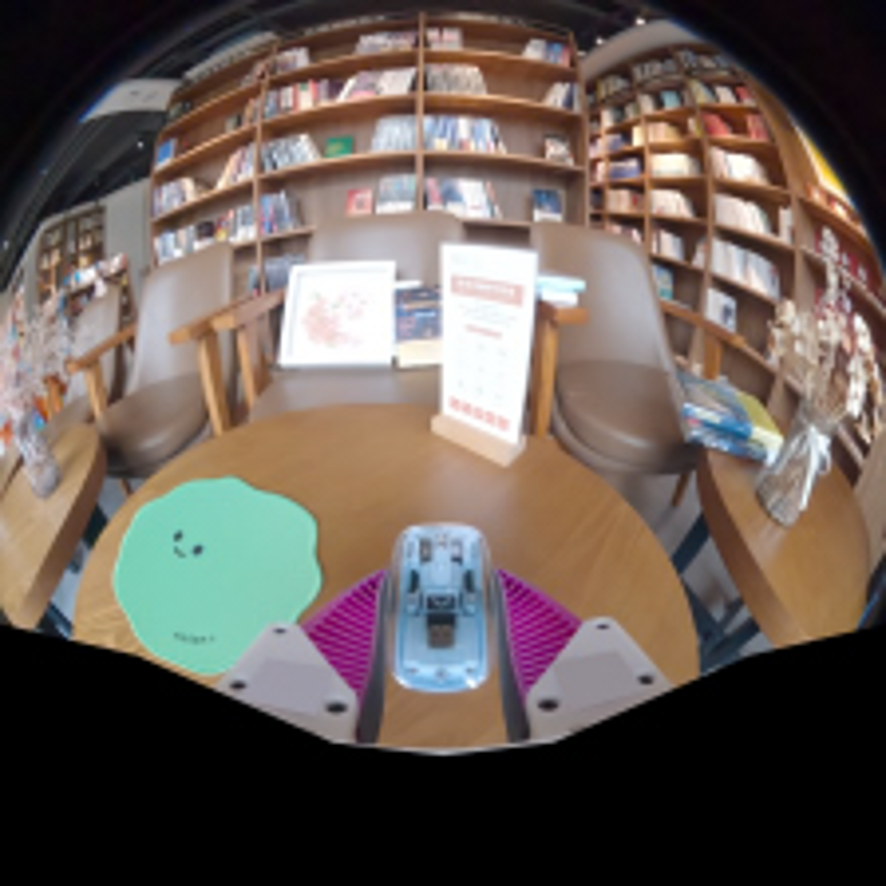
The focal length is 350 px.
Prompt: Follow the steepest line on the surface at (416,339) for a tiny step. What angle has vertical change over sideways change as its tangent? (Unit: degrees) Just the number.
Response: 52

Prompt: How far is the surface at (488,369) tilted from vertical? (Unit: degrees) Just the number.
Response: 0

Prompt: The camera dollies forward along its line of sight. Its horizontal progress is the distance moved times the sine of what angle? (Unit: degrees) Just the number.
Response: 55

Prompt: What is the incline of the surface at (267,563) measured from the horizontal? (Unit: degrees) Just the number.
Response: 1

